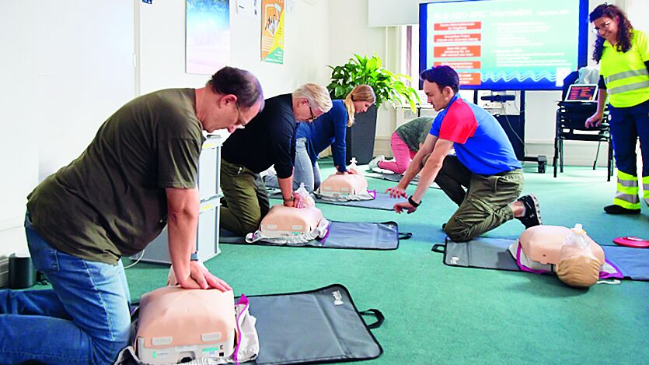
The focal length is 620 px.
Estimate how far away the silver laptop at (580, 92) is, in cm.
647.3
